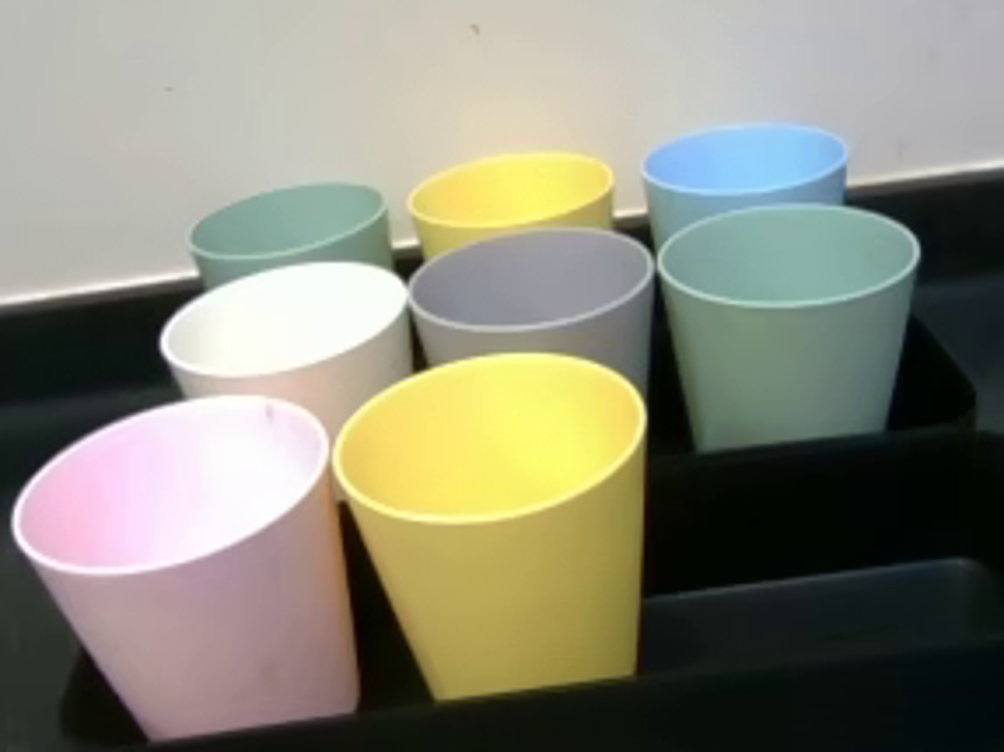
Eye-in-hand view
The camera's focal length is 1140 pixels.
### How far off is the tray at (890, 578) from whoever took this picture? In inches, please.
Somewhere near 13.1 in.

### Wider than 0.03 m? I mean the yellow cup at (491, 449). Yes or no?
yes

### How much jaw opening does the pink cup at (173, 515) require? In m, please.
Probably around 0.064 m.

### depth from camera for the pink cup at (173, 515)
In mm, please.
The depth is 289 mm.

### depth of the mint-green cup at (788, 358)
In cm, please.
I'd say 32.0 cm.

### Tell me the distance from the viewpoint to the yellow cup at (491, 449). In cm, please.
About 30.2 cm from the camera.

